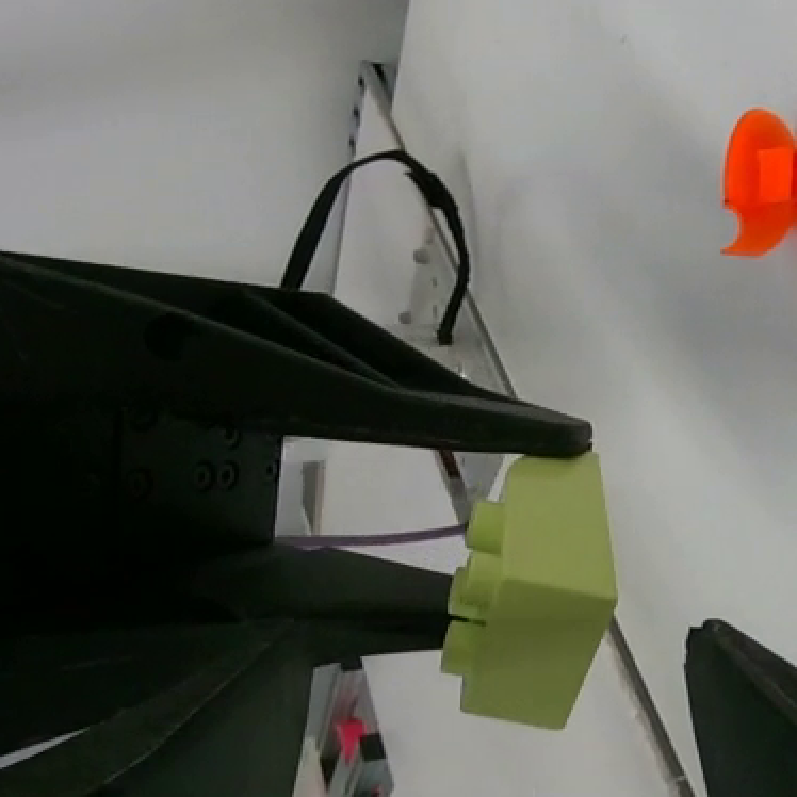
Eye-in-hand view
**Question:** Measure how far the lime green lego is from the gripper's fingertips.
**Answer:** 18 millimetres

